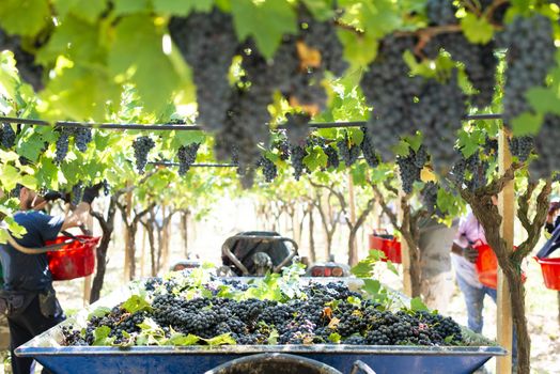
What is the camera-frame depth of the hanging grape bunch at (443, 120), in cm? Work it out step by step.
Edge pixels: (439, 80), (439, 172)
Physical size across the view ≈ 24.7 cm
Size in pixels = 172 − 80 = 92 px
Focal length ≈ 610 px
Distance = focal length × physical size ÷ size in pixels = 610 × 24.7 ÷ 92 = 163.8 cm
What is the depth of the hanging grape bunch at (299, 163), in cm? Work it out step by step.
Edge pixels: (298, 145), (298, 179)
Physical size across the view ≈ 25.0 cm
Size in pixels = 179 − 145 = 34 px
Distance = focal length × physical size ÷ size in pixels = 610 × 25.0 ÷ 34 = 448.5 cm
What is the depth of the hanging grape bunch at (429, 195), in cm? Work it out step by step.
Edge pixels: (432, 181), (430, 213)
Physical size across the view ≈ 29.7 cm
Size in pixels = √((432 − 430)² + (213 − 181)²) = 32 px
Distance = focal length × physical size ÷ size in pixels = 610 × 29.7 ÷ 32 = 566.2 cm
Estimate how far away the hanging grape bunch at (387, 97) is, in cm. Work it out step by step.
Edge pixels: (378, 45), (395, 153)
Physical size across the view ≈ 29.3 cm
Size in pixels = √((395 − 378)² + (153 − 45)²) = 109 px
Distance = focal length × physical size ÷ size in pixels = 610 × 29.3 ÷ 109 = 164.0 cm
